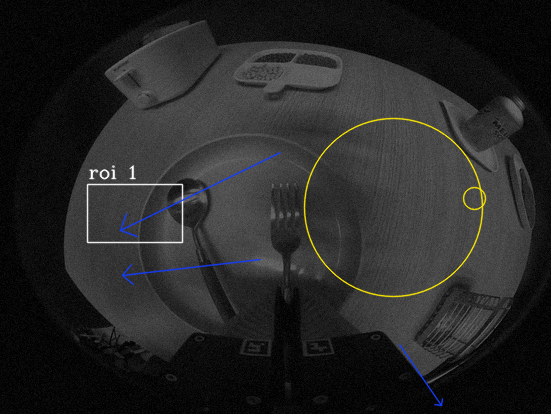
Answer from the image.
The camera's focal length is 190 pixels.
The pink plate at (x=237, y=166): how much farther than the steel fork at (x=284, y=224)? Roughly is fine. 30 mm
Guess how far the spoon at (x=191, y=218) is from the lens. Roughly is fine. 169 mm
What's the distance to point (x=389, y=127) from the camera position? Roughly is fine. 185 mm
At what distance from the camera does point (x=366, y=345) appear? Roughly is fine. 51 mm
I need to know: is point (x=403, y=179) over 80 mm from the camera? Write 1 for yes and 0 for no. 1
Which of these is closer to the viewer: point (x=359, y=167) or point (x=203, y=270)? Point (x=203, y=270)
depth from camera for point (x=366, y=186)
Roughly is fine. 174 mm
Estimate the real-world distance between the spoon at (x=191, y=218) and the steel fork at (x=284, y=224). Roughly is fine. 90 mm
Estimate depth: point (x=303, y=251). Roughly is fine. 160 mm
